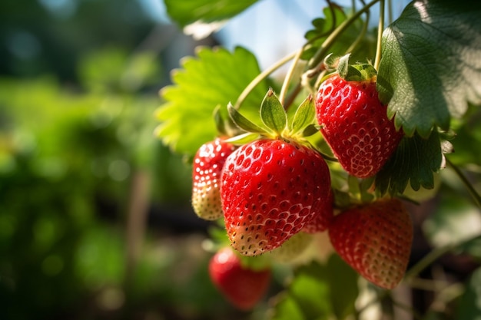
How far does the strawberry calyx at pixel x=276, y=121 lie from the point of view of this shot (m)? 0.235
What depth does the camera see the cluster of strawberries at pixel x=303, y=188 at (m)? 0.227
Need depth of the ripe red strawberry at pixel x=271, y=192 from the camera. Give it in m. 0.229
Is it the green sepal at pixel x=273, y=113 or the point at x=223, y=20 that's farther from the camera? point at x=223, y=20
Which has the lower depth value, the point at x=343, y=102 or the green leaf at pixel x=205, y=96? point at x=343, y=102
